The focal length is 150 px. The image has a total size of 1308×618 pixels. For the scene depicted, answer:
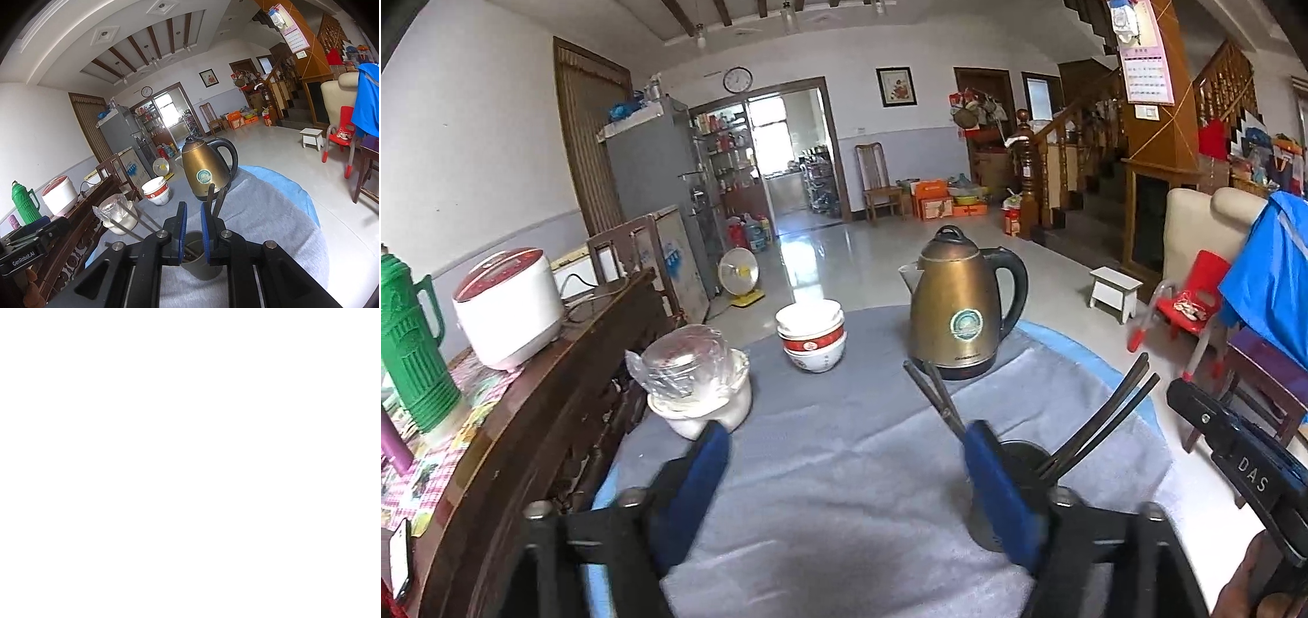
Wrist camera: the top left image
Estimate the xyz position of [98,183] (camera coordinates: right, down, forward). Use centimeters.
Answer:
(-69.3, 12.0, 93.2)

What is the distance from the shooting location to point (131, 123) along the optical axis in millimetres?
3005

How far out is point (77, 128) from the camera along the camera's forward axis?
6.363ft

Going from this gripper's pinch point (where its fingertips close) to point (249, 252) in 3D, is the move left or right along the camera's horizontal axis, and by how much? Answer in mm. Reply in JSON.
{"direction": "right", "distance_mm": 30}

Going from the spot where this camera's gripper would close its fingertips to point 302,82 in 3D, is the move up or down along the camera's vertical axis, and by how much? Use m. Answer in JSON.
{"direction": "up", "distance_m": 1.191}

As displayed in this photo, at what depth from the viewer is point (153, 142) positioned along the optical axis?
13.745ft

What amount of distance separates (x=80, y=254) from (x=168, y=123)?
4.63 meters

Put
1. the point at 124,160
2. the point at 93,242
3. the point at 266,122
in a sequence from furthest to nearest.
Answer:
1. the point at 266,122
2. the point at 124,160
3. the point at 93,242

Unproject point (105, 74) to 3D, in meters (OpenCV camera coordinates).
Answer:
(-2.001, -2.164, 2.422)

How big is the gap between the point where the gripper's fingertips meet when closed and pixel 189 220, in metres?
0.38

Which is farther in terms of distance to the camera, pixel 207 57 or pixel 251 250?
pixel 207 57

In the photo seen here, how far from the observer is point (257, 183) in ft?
1.51

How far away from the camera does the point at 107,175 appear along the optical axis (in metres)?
1.60

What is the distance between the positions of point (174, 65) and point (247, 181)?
15.610ft

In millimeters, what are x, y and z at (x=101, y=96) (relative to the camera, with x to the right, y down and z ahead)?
(-2541, -2002, 3193)

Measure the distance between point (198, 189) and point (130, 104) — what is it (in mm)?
4625

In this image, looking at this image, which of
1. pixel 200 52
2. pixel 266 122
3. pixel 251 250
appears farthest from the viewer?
pixel 200 52

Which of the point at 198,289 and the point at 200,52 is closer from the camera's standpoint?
the point at 198,289

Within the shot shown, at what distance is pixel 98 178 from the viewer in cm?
161.1

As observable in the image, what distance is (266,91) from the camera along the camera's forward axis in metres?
2.47

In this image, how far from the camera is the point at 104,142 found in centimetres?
267.5

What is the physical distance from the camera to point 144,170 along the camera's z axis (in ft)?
9.00

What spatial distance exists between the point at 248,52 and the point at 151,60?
346.0cm

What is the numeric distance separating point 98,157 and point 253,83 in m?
5.15

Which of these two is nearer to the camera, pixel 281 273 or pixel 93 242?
pixel 281 273

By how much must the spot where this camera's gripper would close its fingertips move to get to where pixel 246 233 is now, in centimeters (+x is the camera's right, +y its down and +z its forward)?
(13.8, 13.0, 19.3)

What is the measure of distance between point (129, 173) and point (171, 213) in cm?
172.0
